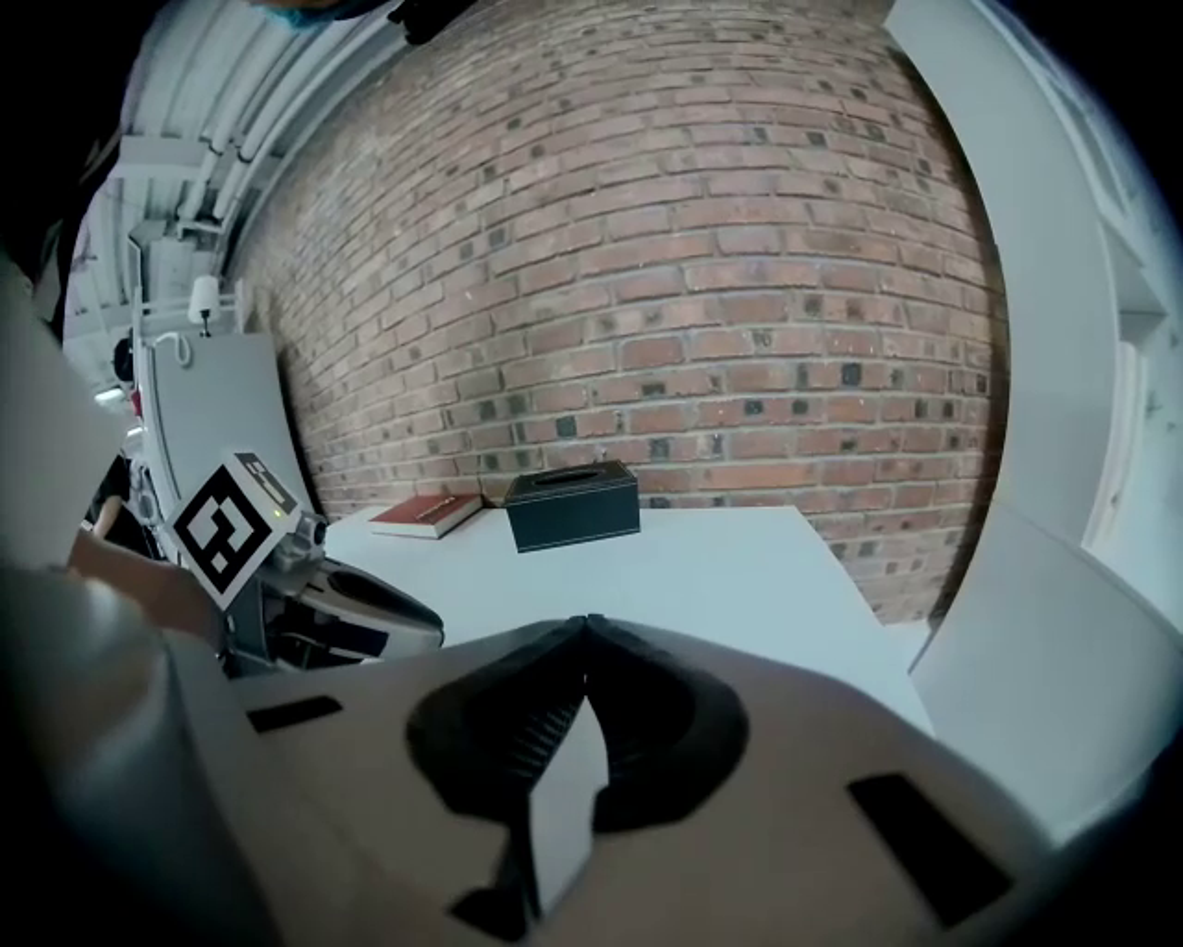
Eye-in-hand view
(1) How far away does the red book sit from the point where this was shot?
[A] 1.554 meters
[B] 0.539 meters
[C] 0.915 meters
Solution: [B] 0.539 meters
